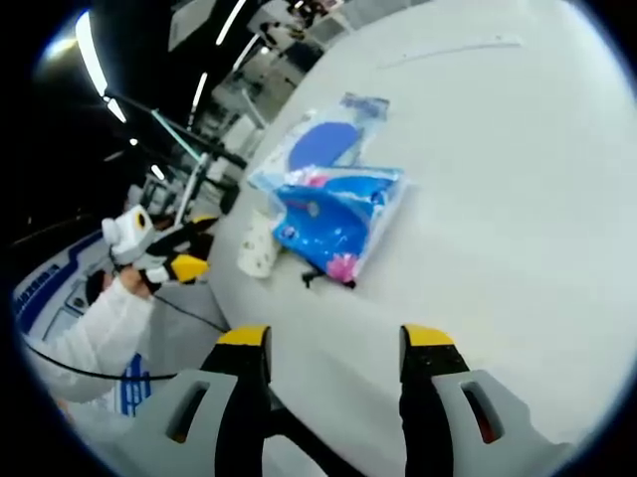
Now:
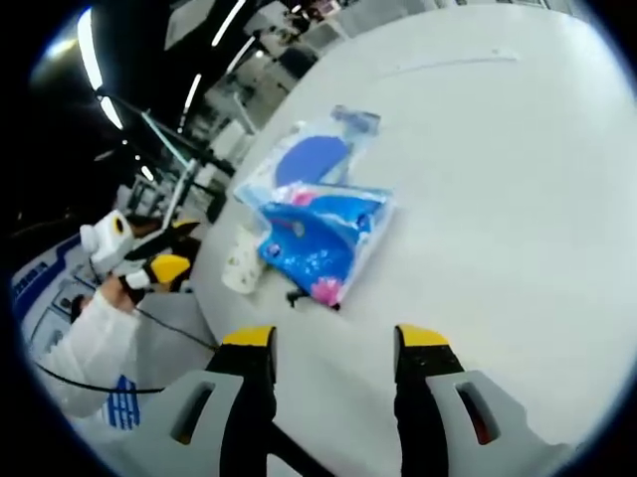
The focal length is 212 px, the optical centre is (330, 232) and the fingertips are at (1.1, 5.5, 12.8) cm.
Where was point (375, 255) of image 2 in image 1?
[389, 232]
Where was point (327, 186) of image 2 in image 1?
[341, 168]
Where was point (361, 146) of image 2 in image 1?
[371, 131]
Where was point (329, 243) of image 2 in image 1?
[344, 221]
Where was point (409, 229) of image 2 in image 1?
[420, 207]
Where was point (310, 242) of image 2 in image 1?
[324, 222]
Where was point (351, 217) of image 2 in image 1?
[365, 194]
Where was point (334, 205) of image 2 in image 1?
[348, 185]
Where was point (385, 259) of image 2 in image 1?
[398, 235]
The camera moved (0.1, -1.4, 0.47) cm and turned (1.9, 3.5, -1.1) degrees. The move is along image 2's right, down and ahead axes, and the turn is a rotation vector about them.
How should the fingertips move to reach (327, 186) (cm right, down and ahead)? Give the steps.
Same point in image 1: (341, 168)
Lens distortion: too large to triangulate
Depth ≈ 21.4 cm
Right of the camera ≈ -0.3 cm
Down from the camera ≈ -4.8 cm
Offset = (right, down, depth) − fingertips = (-0.3, -4.8, 21.4) − (1.1, 5.5, 12.8) = (-1.4, -10.3, 8.6) cm
Between the fingers? no
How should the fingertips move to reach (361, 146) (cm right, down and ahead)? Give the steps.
Same point in image 1: (371, 131)
Lens distortion: small
Without the rotation = (371, 131) rotated by (-1.9, -3.5, 1.1) degrees = (359, 141)
Disparity in y = 141 − 146 = -5 px, too small to triangulate
Depth ≈ 25.0 cm
Right of the camera ≈ 4.0 cm
Down from the camera ≈ -10.9 cm
Offset = (right, down, depth) − fingertips = (4.0, -10.9, 25.0) − (1.1, 5.5, 12.8) = (2.9, -16.4, 12.2) cm
Between the fingers? no
